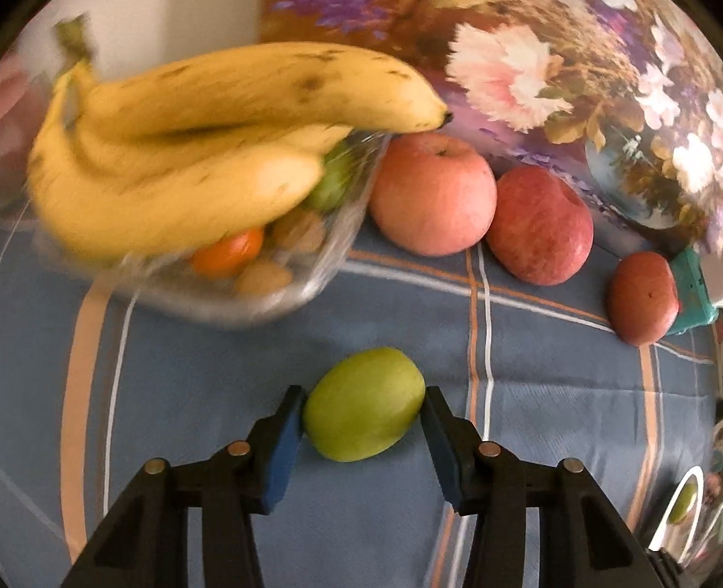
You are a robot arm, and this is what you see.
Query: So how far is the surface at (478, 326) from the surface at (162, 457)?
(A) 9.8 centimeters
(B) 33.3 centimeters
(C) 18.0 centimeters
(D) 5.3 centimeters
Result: (C)
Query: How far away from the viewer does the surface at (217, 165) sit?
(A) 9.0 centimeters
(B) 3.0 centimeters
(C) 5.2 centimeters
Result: (A)
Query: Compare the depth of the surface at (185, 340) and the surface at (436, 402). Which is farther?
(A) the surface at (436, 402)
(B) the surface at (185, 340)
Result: (B)
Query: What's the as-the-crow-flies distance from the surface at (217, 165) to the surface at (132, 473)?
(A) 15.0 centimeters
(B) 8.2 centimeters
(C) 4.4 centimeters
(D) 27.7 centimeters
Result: (A)
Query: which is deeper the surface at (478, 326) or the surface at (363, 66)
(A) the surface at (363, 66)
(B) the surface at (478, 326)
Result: (B)
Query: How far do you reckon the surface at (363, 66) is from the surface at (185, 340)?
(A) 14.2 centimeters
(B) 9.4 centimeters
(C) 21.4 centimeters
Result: (A)
